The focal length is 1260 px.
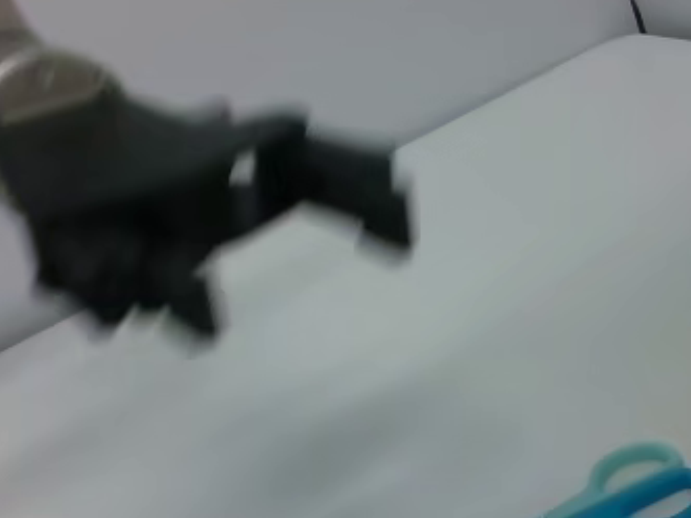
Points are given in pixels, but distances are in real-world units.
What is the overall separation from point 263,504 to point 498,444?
10.6 centimetres

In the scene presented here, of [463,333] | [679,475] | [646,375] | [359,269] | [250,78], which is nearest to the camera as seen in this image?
[679,475]

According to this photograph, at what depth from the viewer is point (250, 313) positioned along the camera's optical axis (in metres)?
0.73

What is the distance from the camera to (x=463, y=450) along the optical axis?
1.673 feet

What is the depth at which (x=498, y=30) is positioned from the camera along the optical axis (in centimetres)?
90.7

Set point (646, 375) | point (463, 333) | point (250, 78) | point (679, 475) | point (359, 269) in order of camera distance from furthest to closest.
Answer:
point (250, 78), point (359, 269), point (463, 333), point (646, 375), point (679, 475)

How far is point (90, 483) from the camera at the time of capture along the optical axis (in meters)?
0.62

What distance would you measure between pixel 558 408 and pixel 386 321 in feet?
0.53

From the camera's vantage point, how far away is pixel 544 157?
77.4 cm

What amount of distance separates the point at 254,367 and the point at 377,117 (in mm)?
286

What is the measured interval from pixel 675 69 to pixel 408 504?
44.3 centimetres

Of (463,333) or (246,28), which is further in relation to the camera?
(246,28)

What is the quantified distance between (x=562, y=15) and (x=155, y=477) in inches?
19.42

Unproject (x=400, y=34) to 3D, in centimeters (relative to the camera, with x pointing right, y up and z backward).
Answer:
(3.9, 15.6, -88.4)

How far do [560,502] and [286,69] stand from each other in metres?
0.48

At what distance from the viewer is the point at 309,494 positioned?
1.734 ft

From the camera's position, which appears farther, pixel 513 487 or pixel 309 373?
pixel 309 373

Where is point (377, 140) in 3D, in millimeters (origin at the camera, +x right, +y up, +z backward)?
(23, 84, -899)

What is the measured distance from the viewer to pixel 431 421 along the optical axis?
0.54m

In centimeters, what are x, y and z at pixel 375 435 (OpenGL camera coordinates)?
(1.3, -7.8, -54.9)

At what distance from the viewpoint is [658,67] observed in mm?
838

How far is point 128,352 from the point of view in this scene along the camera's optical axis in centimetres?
75.7

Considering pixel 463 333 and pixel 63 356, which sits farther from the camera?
pixel 63 356
